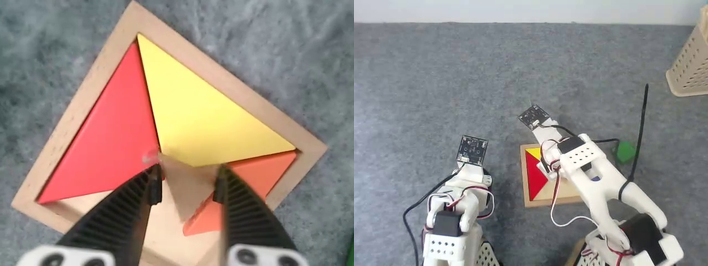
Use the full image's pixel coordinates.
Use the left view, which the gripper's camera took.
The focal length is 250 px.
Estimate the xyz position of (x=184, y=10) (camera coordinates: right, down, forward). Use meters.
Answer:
(0.005, -0.058, 0.122)

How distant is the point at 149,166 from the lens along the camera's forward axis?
133 mm

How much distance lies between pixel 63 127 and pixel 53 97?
1.8cm

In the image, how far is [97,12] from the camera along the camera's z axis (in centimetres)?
12.2

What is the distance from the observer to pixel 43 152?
0.130 metres

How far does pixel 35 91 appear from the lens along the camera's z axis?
131mm

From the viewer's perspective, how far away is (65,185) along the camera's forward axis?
135 millimetres

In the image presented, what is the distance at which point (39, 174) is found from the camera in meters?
0.133

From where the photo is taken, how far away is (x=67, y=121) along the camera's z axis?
0.127 metres

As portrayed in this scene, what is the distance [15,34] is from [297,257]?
15.1 centimetres

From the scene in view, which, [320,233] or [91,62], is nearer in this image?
[91,62]

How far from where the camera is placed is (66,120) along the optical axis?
12.7 cm

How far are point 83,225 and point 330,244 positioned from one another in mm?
154

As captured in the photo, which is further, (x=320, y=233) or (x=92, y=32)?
(x=320, y=233)

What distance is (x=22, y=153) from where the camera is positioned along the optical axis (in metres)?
0.140

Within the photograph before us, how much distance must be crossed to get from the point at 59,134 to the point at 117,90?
0.038 m

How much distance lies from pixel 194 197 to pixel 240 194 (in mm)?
40

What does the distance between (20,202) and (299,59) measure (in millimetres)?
165

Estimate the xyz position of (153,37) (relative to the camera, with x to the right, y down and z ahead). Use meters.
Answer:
(-0.010, -0.043, 0.117)

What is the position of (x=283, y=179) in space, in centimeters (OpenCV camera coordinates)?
(5.9, 2.7, 13.7)
